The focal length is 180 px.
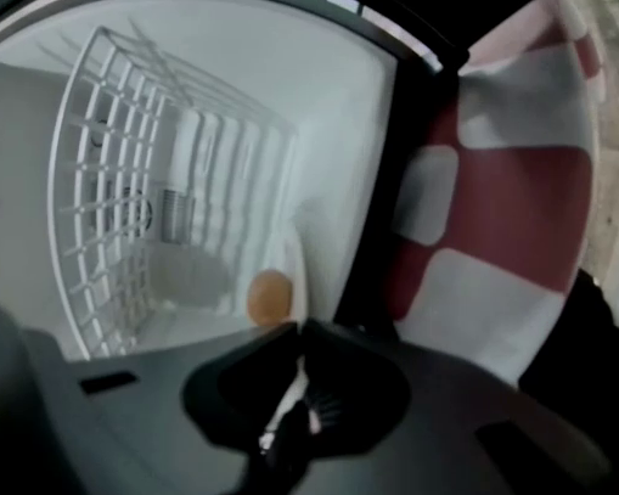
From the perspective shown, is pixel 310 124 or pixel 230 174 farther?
pixel 230 174

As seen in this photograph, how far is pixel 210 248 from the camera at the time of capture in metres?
0.28

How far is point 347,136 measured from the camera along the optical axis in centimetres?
12.9

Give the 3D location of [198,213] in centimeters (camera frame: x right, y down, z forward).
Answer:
(-17.6, -5.3, 25.9)

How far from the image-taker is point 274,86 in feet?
0.46

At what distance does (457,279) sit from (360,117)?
12.4cm

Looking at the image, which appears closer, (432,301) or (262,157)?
(432,301)

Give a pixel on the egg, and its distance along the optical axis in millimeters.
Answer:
(269, 296), 142 millimeters

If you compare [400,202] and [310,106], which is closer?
[400,202]

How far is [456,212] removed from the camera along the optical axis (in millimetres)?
96

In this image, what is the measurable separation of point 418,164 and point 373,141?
0.05 meters

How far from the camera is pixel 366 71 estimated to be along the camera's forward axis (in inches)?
3.73

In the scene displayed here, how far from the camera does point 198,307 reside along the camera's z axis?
1.001ft

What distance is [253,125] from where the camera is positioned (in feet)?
0.78

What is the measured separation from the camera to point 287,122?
8.66 inches

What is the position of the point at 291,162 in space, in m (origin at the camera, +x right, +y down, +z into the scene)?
(-0.028, -0.133, 0.267)

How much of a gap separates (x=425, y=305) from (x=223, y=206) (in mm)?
284

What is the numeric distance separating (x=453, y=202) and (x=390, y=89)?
83 millimetres
